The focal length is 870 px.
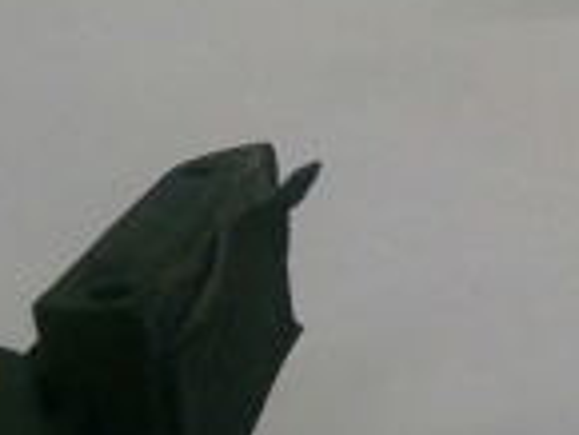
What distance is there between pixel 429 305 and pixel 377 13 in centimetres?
11.3

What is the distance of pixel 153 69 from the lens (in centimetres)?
23.3

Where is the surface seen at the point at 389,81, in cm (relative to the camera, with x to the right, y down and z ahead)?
(2.7, -3.5, 22.9)

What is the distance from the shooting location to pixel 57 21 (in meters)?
0.249

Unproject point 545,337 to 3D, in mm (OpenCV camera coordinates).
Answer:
(49, 23, 163)

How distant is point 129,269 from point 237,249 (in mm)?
15

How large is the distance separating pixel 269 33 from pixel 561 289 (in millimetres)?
115

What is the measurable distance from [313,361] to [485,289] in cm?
3.8

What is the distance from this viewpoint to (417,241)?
0.184 metres

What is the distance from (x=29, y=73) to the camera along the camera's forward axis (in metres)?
0.232

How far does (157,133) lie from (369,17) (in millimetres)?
75

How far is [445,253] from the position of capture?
181 millimetres

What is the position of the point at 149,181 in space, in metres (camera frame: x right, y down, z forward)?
(-0.028, -0.007, 0.200)

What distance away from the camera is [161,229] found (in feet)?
0.299

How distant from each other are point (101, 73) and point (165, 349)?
0.162 m

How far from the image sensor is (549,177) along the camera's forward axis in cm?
19.8

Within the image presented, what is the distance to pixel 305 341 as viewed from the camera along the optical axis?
165 millimetres

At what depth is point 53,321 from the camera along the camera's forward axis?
0.079m
